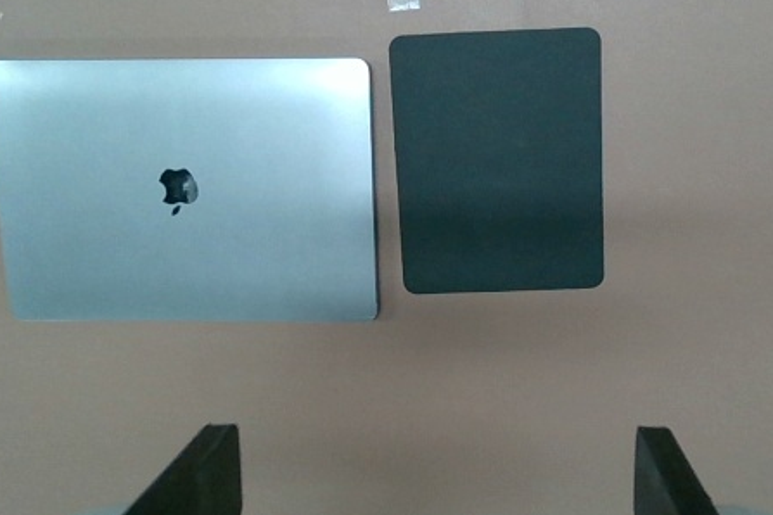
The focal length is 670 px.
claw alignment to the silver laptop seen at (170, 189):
235 millimeters to the left, 30 millimeters up.
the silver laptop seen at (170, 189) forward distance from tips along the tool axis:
366 millimeters.
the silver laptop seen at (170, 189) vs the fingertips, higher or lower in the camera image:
Higher.
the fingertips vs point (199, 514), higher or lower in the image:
Higher.
